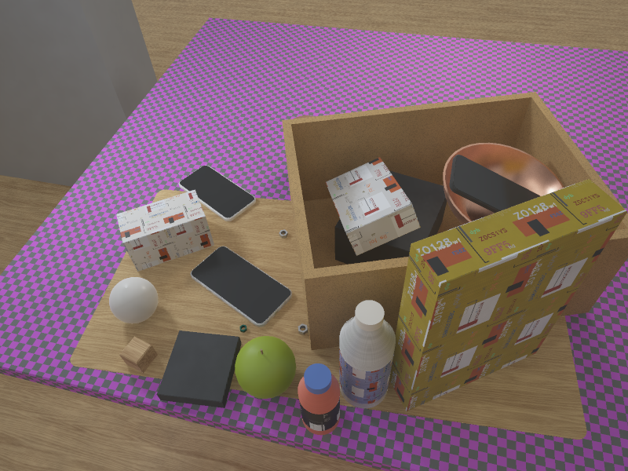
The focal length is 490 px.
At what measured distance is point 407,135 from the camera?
2.564ft

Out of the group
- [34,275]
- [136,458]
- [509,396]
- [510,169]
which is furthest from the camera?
[136,458]

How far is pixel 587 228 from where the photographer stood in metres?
0.441

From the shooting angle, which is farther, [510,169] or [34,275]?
[34,275]

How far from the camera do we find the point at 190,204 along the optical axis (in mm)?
774

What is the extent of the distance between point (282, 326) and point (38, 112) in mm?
1530

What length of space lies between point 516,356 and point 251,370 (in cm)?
34.4

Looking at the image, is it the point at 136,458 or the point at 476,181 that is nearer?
the point at 476,181

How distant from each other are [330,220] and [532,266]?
0.421 m

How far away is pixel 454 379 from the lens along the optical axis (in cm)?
60.1

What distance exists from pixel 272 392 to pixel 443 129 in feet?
1.575

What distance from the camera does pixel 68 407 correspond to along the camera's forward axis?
1.435 metres

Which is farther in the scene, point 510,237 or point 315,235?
point 315,235

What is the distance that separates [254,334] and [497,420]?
1.108 ft

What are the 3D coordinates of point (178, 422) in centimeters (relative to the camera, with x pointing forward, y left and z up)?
(139.1, 38.6, -53.3)

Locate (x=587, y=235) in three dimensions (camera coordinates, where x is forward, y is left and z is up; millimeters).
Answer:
(451, -253, 0)

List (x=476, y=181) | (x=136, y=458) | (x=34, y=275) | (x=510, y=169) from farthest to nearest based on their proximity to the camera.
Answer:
(x=136, y=458) > (x=34, y=275) > (x=510, y=169) > (x=476, y=181)

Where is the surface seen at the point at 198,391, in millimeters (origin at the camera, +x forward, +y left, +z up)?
(626, 148, -200)

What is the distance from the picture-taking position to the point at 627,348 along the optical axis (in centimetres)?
66.2

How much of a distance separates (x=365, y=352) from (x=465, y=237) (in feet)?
0.561

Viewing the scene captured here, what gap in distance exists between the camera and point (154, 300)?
697mm

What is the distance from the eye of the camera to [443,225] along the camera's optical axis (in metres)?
0.814

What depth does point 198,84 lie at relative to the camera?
1.130 meters
